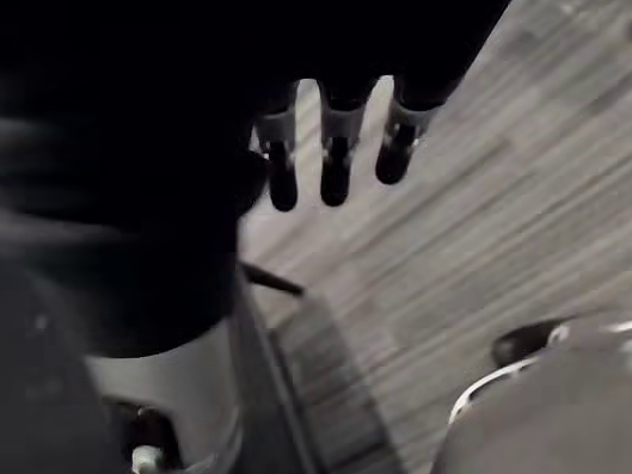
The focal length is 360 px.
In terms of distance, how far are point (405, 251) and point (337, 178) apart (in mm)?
467

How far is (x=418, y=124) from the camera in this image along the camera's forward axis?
11.9 centimetres

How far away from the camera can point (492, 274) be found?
20.22 inches

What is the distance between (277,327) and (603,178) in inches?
22.08

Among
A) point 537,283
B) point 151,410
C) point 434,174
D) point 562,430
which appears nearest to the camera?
point 151,410

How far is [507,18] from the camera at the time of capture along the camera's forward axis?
61.4 cm

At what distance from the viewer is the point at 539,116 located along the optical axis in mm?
542

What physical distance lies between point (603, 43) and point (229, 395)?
702 millimetres

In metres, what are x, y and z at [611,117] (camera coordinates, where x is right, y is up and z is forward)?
(0.412, 0.167, 0.493)

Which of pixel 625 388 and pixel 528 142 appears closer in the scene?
pixel 625 388

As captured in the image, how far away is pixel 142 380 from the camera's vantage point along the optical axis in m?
0.076

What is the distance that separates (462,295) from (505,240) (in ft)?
0.331

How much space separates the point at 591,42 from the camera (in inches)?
20.98

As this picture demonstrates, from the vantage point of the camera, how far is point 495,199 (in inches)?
21.27

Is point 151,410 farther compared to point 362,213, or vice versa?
point 362,213

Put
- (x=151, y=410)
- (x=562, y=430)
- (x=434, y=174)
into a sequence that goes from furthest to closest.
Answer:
1. (x=434, y=174)
2. (x=562, y=430)
3. (x=151, y=410)

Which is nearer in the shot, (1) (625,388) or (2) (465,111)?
(1) (625,388)

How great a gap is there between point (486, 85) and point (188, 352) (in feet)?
2.194

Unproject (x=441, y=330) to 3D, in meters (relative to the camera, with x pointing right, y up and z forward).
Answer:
(0.188, -0.139, 0.526)

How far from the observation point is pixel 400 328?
556 millimetres

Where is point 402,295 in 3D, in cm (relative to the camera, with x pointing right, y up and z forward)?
(13.9, -9.4, 56.9)

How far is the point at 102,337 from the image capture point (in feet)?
0.222
